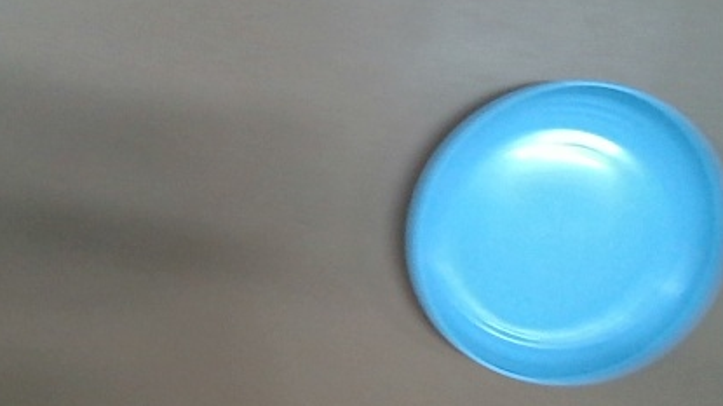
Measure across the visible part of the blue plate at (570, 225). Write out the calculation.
True size ≈ 19.7 cm
Edge pixels: (570, 82), (570, 384)
Size in pixels = 384 − 82 = 302 px
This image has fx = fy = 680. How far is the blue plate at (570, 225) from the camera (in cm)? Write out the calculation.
Distance from the camera = focal length × true size / size in pixels = 680 × 19.7 / 302 = 44.4 cm
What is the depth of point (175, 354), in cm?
47.8
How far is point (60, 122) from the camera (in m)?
0.45
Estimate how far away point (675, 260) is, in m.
0.44
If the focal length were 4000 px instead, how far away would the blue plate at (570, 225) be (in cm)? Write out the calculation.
Distance from the camera = focal length × true size / size in pixels = 4000 × 19.7 / 302 = 260.9 cm
